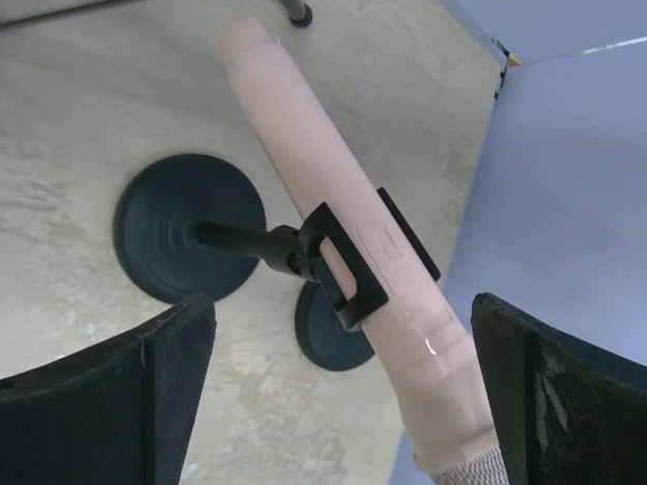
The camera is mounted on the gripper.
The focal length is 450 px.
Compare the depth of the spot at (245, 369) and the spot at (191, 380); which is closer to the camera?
spot at (191, 380)
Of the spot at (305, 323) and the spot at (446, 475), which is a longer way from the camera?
spot at (305, 323)
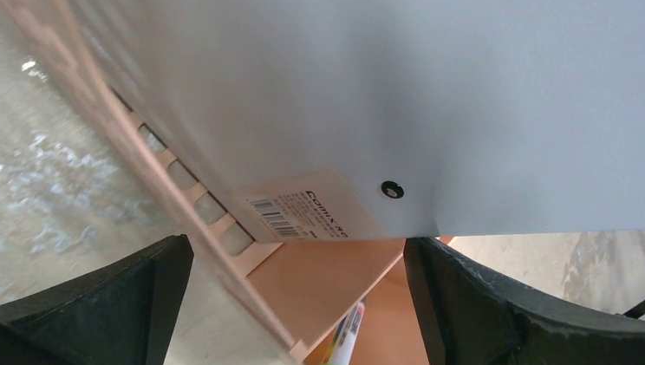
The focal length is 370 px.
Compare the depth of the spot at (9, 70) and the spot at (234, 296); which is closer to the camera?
spot at (9, 70)
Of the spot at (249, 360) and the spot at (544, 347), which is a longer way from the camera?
spot at (249, 360)
